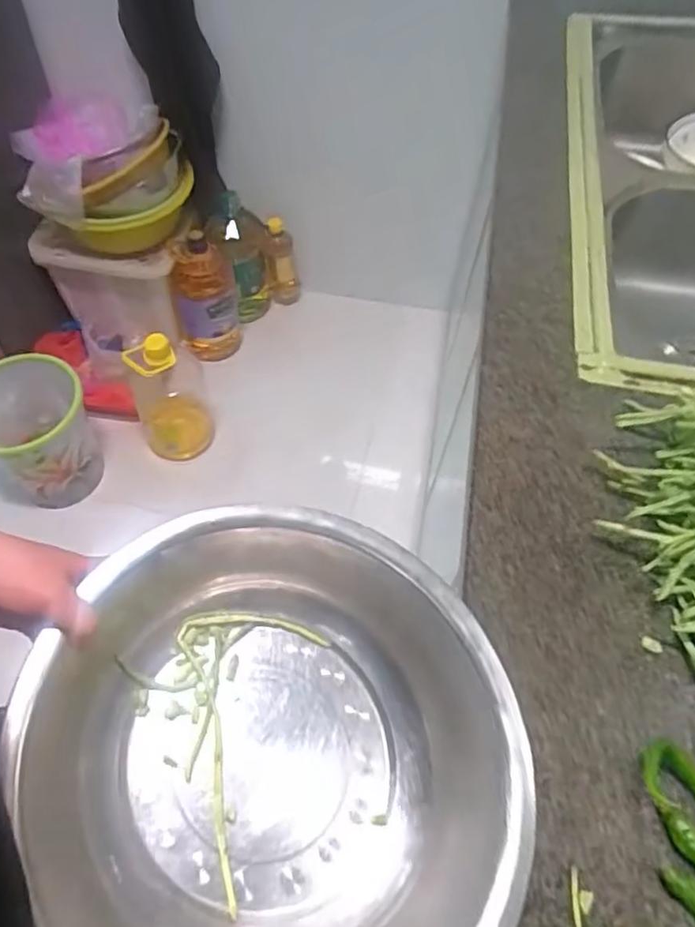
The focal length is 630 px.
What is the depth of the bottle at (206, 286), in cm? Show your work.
Edges: (190, 230), (221, 360)
True size ≈ 32.7 cm
Size in pixels = √((221 − 190)² + (360 − 230)²) = 134 px
Distance = focal length × true size / size in pixels = 630 × 32.7 / 134 = 153.7 cm
